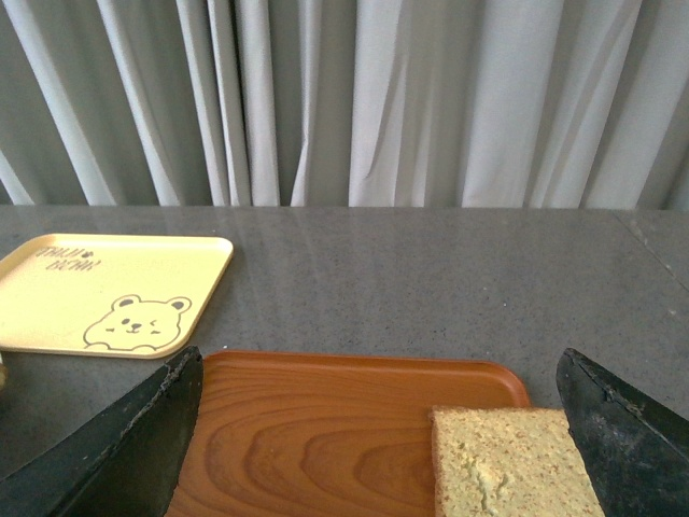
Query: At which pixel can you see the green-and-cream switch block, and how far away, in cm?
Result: There isn't a green-and-cream switch block in this view.
Query: If I drew a straight line from the wood-grain tray at column 313, row 432 to point column 224, row 458, how long would it be?
Result: 7.2 centimeters.
